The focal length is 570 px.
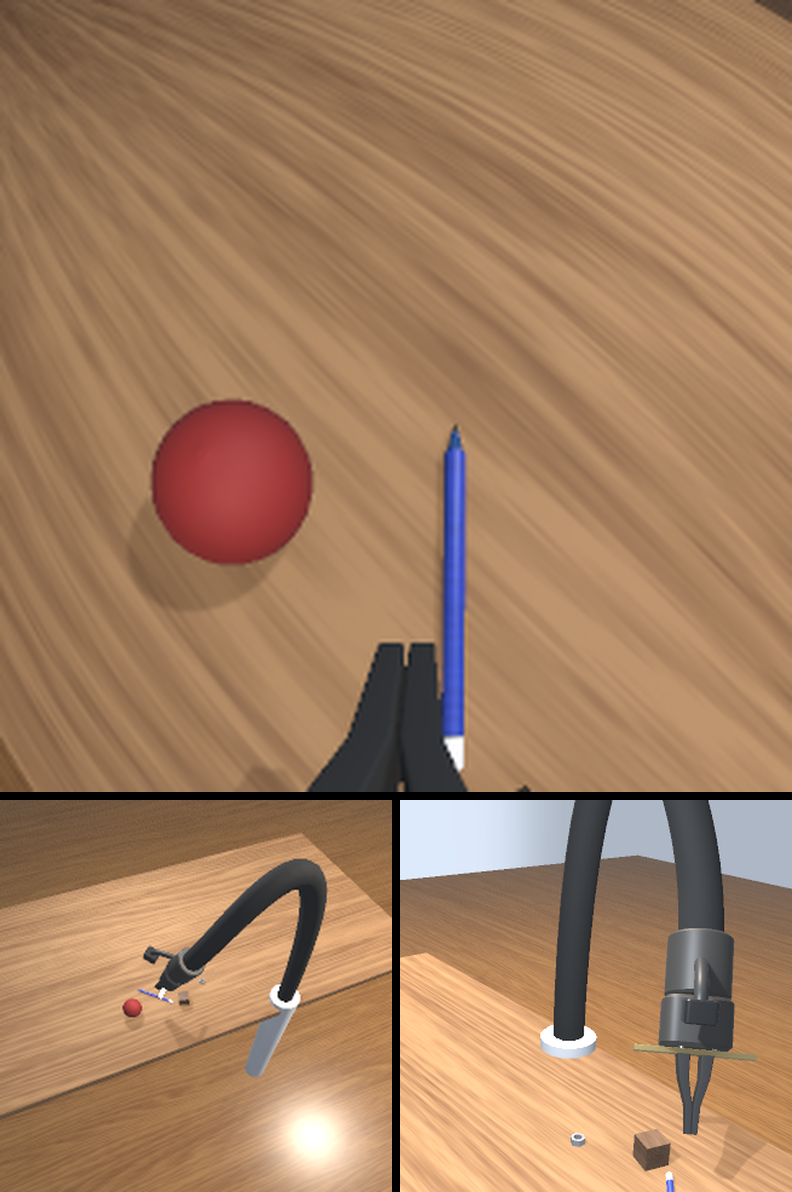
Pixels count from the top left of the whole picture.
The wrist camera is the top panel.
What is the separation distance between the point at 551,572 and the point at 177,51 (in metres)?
0.450

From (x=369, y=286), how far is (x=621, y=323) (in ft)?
0.377

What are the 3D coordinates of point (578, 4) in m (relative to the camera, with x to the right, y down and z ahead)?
(0.141, -0.331, 0.385)

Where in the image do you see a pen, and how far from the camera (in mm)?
(452, 601), 188 mm

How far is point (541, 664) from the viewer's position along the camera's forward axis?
0.183m

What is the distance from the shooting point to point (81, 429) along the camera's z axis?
0.236 metres

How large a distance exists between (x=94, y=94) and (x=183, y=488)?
37.4 centimetres

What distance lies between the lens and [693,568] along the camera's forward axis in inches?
7.60

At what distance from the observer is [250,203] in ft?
0.943

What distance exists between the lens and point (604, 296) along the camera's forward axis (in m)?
0.249

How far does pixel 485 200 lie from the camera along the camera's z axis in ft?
0.913

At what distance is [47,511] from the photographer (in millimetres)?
219

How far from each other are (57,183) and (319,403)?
0.255 metres

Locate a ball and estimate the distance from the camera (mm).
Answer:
(229, 482), 163 mm

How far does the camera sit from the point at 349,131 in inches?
12.18

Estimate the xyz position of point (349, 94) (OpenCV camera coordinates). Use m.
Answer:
(-0.032, -0.190, 0.327)
